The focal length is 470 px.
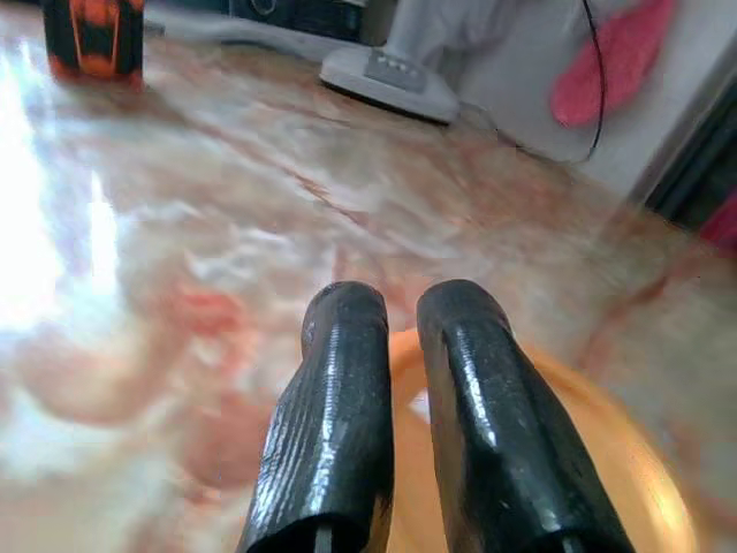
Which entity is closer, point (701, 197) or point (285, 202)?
point (285, 202)

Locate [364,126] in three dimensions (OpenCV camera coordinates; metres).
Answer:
(-0.008, -0.186, 0.570)

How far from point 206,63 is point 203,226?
0.375 metres

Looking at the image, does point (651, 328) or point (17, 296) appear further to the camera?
point (651, 328)

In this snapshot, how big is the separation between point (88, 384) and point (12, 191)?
0.504 ft

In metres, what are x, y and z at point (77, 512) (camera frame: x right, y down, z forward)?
(-0.094, 0.075, 0.148)

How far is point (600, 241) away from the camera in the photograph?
50.2 centimetres

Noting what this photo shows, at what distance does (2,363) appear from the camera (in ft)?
0.595

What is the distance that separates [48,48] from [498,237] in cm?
42.2

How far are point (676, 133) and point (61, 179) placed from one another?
81.6 centimetres

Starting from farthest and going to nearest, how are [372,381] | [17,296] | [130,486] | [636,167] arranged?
[636,167]
[17,296]
[130,486]
[372,381]

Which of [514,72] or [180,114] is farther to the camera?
[514,72]

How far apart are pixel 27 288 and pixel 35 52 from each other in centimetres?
34.6

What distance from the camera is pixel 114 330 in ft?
0.689

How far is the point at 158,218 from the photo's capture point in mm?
286

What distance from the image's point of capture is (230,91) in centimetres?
51.8

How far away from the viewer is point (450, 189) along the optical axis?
1.594 ft

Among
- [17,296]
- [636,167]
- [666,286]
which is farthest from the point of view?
[636,167]

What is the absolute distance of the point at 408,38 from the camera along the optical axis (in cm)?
73.7

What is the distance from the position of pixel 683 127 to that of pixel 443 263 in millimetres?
618

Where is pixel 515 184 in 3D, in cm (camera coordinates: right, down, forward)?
(17.7, -11.4, 57.1)

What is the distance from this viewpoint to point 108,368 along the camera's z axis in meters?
0.194

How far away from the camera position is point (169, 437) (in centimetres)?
17.8
